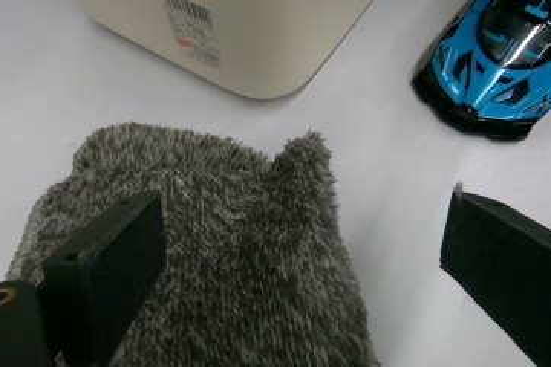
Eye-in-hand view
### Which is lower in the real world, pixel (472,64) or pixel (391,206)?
pixel (391,206)

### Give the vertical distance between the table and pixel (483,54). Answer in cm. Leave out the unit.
2.3

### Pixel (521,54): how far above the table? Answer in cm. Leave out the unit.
2.4

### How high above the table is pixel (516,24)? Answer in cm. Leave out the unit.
2.8

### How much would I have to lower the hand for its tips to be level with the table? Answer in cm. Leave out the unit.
5.2

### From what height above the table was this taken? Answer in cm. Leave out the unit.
16.0

